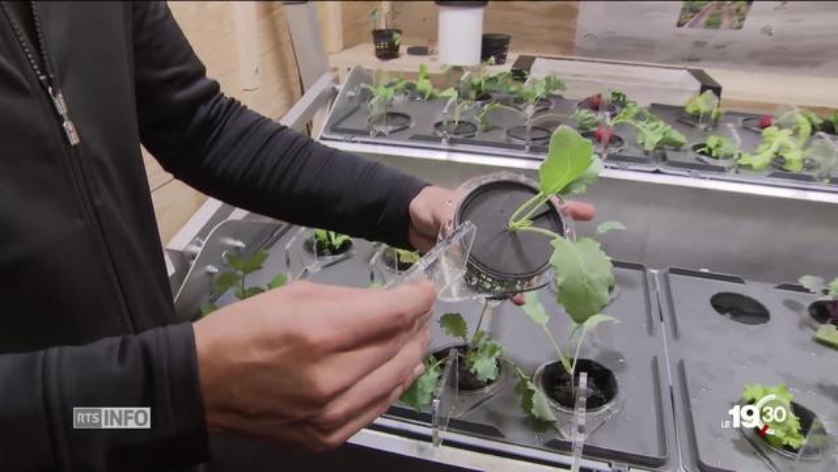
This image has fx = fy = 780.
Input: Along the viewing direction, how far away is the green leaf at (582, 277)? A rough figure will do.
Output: 55 centimeters
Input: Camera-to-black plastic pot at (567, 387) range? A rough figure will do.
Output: 66 centimeters
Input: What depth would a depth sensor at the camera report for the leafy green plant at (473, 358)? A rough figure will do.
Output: 65 centimeters
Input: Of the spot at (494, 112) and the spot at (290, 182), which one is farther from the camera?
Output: the spot at (494, 112)
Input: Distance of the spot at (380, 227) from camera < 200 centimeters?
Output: yes
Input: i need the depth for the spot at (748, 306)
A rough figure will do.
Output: 77 centimeters
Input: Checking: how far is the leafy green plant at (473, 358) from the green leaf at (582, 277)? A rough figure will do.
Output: 14 centimeters
